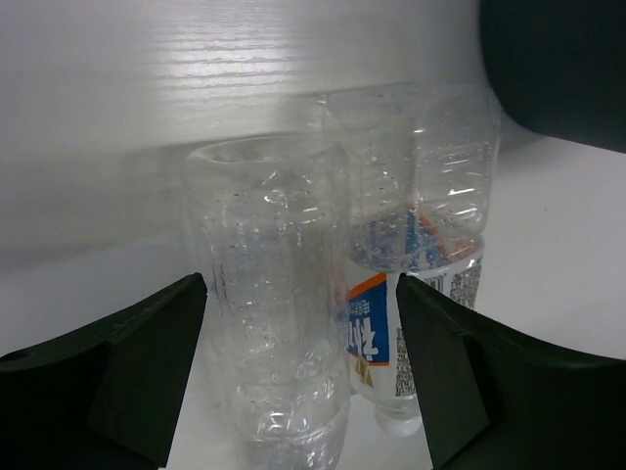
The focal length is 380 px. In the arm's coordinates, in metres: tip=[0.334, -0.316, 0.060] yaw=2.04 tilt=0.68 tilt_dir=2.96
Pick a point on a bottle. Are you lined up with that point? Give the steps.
Bottle: pixel (268, 198)
Spot straight below the gripper: (266, 250)
Gap right in the image ≈ 0.003 m
Gap up in the image ≈ 0.025 m
Image right, in the arm's axes = (cos(yaw), sin(yaw)) = (cos(2.04), sin(2.04)) = (-0.452, 0.892)
Image up, in the arm's axes = (-sin(yaw), cos(yaw)) = (-0.892, -0.452)
Move = gap right * image right + gap up * image up = 0.003 * (-0.452, 0.892) + 0.025 * (-0.892, -0.452) = (-0.024, -0.009) m
Target = tip + move = (0.334, -0.316) + (-0.024, -0.009) = (0.310, -0.325) m
Distance to move = sqrt((-0.024)^2 + (-0.009)^2) = 0.026 m
Lined up (within 0.02 m)? 0.026 >= 0.02, so no
